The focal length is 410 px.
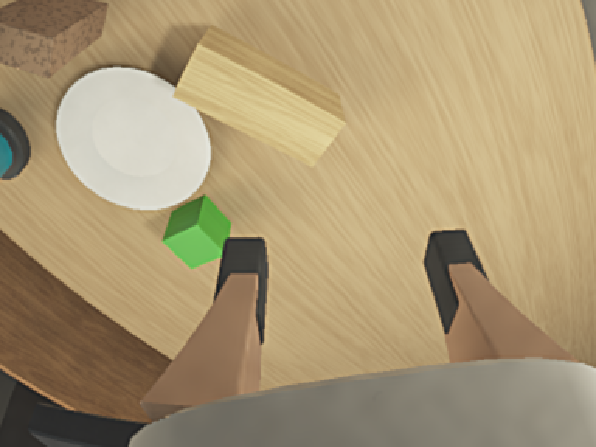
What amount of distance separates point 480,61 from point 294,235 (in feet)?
0.91

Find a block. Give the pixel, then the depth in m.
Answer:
(261, 97), 0.302 m

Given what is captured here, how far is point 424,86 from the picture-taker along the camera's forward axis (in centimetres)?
35.2

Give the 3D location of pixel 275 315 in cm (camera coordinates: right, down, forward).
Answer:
(-3.2, 13.4, 58.8)

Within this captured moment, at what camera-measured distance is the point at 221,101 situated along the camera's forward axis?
11.96 inches

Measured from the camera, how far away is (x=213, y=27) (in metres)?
0.31

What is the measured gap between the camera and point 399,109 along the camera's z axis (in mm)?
369

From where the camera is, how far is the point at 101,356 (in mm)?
747

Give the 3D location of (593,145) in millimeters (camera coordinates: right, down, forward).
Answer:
(352, -81, 395)

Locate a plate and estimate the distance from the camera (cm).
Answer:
(132,138), 38.2 cm

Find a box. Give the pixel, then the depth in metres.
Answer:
(41, 30), 0.220 metres

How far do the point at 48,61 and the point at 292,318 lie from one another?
1.538 feet

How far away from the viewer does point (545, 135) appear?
38.7 centimetres

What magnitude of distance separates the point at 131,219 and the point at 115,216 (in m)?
0.02

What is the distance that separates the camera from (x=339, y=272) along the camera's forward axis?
52.3 cm

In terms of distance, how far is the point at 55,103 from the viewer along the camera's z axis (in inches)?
13.97
